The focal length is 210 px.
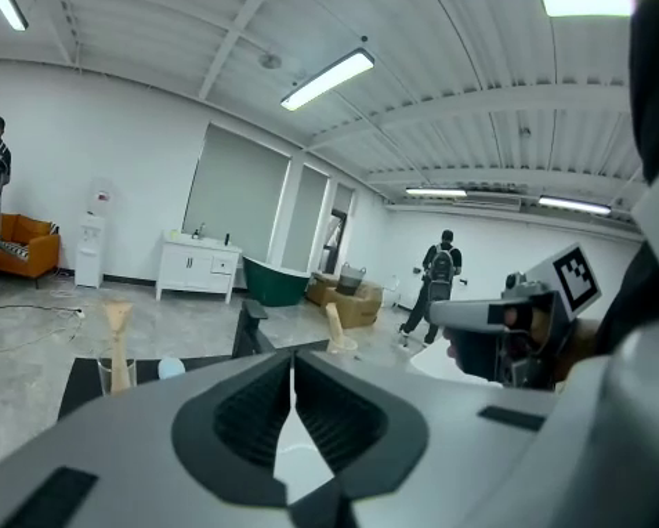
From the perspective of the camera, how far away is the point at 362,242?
16.943 ft

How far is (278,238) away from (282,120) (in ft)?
6.523

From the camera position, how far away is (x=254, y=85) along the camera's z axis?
1945mm

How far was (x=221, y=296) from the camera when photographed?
9.134ft

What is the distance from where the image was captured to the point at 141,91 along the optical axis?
1505mm

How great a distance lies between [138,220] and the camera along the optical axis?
1974mm

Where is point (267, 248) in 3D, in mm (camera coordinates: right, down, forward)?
(-1102, -279, 3591)

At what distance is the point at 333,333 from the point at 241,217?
3.021 meters

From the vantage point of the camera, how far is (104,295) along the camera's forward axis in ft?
4.915

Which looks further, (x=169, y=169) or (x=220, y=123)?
(x=220, y=123)

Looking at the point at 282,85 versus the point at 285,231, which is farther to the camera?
the point at 285,231

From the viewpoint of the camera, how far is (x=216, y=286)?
2492 mm

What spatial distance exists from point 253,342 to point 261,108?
3.295 meters

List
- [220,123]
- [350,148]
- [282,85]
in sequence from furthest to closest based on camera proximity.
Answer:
[350,148] > [220,123] > [282,85]

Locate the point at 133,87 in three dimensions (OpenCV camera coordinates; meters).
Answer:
(-2.446, -2.318, 1.402)

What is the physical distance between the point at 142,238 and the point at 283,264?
2.426m

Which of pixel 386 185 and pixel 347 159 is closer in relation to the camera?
pixel 347 159

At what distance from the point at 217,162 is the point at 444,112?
3010 millimetres

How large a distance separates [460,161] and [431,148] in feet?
1.935

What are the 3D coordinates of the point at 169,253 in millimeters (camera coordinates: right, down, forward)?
(-1837, -95, 1969)

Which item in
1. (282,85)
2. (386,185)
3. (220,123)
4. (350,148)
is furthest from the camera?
(386,185)

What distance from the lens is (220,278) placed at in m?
2.506

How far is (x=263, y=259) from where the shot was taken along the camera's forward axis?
3.576 meters
